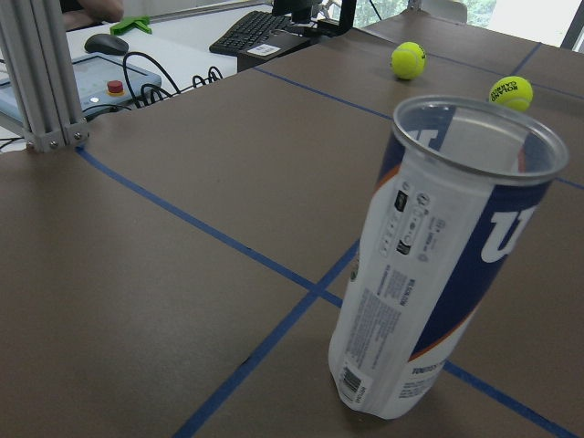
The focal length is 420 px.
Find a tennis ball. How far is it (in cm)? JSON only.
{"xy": [512, 91], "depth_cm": 70.2}
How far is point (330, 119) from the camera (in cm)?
66.7
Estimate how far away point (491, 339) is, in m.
0.363
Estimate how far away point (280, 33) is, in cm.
117.2
